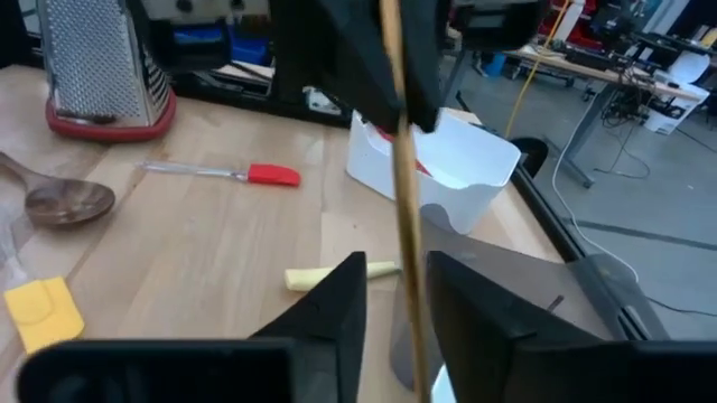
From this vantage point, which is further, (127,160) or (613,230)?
(613,230)

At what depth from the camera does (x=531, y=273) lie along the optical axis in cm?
33.8

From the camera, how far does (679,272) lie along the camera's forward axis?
80.60 inches

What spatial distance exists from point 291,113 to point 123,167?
0.802 ft

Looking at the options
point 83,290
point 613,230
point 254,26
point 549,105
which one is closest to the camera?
point 254,26

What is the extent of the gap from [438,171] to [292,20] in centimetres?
41.8

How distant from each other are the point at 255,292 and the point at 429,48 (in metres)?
0.247

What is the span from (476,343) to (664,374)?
0.038 metres

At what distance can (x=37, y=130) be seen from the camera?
389mm

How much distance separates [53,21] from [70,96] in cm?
7.1

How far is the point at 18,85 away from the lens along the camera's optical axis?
0.445 m

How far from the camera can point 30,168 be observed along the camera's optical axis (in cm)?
34.5

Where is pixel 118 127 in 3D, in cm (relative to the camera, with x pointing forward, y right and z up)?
(39.4, -26.4, 8.4)

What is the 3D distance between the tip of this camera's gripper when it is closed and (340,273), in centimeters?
2.6

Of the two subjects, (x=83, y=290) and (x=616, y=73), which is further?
(x=616, y=73)

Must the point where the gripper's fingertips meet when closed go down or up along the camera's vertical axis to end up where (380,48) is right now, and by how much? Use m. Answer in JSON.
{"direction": "up", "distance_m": 0.067}

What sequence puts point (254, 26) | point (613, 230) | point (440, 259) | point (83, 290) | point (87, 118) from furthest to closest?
point (613, 230) > point (87, 118) > point (83, 290) > point (254, 26) > point (440, 259)

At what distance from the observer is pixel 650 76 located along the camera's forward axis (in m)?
2.459

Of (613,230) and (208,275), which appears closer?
(208,275)

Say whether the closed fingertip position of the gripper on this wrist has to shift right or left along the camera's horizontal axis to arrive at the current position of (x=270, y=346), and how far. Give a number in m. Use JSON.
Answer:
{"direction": "left", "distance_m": 0.019}

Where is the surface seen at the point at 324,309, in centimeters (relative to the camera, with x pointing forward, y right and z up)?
(6.9, -0.7, -2.0)

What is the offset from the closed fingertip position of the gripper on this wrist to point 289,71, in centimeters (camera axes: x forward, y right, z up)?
(4.3, -4.0, 7.4)

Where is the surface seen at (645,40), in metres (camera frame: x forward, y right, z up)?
(3.586, 2.833, 1.625)

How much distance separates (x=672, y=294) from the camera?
1855mm

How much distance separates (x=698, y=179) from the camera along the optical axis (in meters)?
3.343

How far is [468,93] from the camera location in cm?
349.3

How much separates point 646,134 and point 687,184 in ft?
3.647
